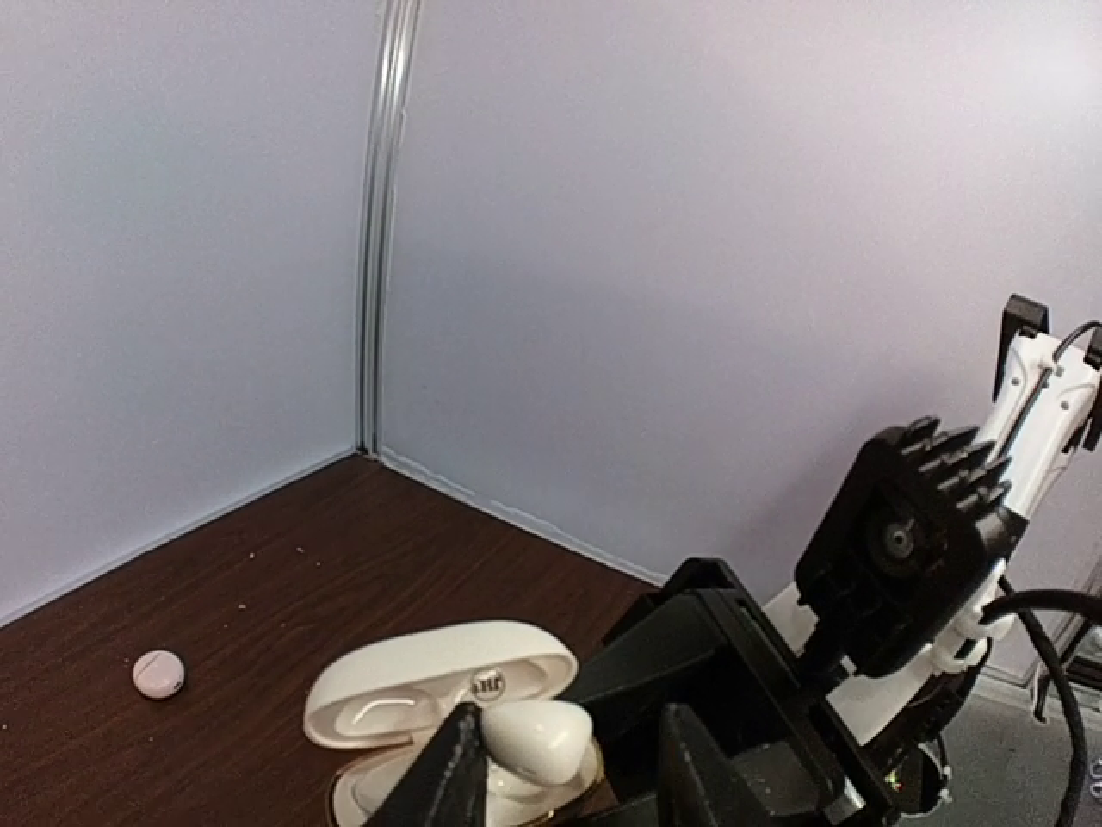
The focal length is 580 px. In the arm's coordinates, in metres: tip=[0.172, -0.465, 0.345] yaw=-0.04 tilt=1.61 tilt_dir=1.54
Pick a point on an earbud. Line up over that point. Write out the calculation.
Earbud: at (538, 739)
Spot straight below the gripper: (571, 731)
Offset right in the picture ≈ -0.006 m
Offset up in the picture ≈ -0.004 m
Picture right, in the arm's axes = (cos(yaw), sin(yaw)) = (cos(-0.04), sin(-0.04)) = (0.999, -0.040)
Picture up, in the arm's axes = (-sin(yaw), cos(yaw)) = (0.040, 0.999)
Move = offset right × picture right + offset up × picture up = -0.006 × (0.999, -0.040) + (-0.004) × (0.040, 0.999) = (-0.006, -0.004) m
Target = tip + move = (0.172, -0.465) + (-0.006, -0.004) = (0.166, -0.469) m
Distance to move = √((-0.006)² + (-0.004)²) = 0.007 m
Lined up before moving (within 0.02 m)? 0.007 < 0.02, so yes
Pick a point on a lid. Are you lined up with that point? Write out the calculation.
Lid: at (391, 690)
Spot straight below the gripper: (571, 731)
Offset right in the picture ≈ -0.032 m
Offset up in the picture ≈ 0.001 m
Picture right, in the arm's axes = (cos(yaw), sin(yaw)) = (cos(-0.04), sin(-0.04)) = (0.999, -0.040)
Picture up, in the arm's axes = (-sin(yaw), cos(yaw)) = (0.040, 0.999)
Move = offset right × picture right + offset up × picture up = -0.032 × (0.999, -0.040) + 0.001 × (0.040, 0.999) = (-0.032, 0.002) m
Target = tip + move = (0.172, -0.465) + (-0.032, 0.002) = (0.140, -0.463) m
Distance to move = √((-0.032)² + 0.002²) = 0.032 m
Lined up (within 0.02 m)? 0.032 ≥ 0.02, so no
